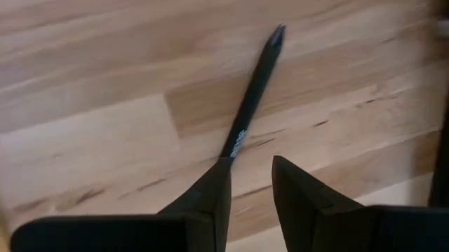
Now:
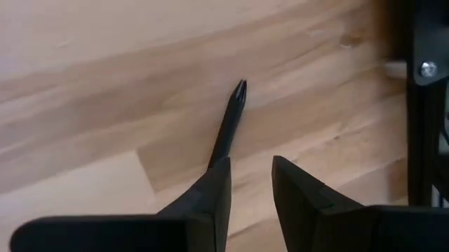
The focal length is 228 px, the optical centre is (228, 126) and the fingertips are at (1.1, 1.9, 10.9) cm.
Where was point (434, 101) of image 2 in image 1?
out of view
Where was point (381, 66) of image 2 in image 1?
[431, 24]
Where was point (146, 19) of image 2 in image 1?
out of view
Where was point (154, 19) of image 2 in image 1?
out of view
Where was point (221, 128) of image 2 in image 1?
[253, 79]
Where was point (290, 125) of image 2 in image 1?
[324, 82]
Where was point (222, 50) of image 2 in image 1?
out of view
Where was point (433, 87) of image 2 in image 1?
out of view
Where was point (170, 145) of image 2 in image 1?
[199, 91]
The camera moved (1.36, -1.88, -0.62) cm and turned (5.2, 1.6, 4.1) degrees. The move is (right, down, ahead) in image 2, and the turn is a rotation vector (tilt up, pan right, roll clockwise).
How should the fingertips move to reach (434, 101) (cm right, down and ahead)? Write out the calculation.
In image 1: out of view, so can't triangulate
Estimated depth ≈ 16.8 cm
Right of the camera ≈ 15.4 cm
Down from the camera ≈ -1.9 cm
Offset = (right, down, depth) - fingertips = (15.4, -1.9, 16.8) - (1.1, 1.9, 10.9) = (14.3, -3.8, 5.9) cm
Would the fingertips close on that exact spot? no
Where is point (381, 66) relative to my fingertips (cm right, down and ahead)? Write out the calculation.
In image 1: (431, 24)
Lens distortion: small
Without the rotation = (431, 24) rotated by (-5.2, -1.6, -4.1) degrees = (406, 37)
Shift in y = 37 - 66 = -29 px
Pixels from centre = 37 - 126 = -89 px
Depth = (focal length * move down - pixels from centre * move ahead) / shift = (228 * (-1.88) - (-89) * (-0.62)) / (-29) = (-428.64 - 55.18) / (-29) = -483.82 / (-29) = 16.7 cm
Right of the camera ≈ 11.4 cm
Down from the camera ≈ -4.5 cm
Offset = (right, down, depth) - fingertips = (11.4, -4.5, 16.7) - (1.1, 1.9, 10.9) = (10.3, -6.4, 5.8) cm
Would the fingertips close on that exact spot? no
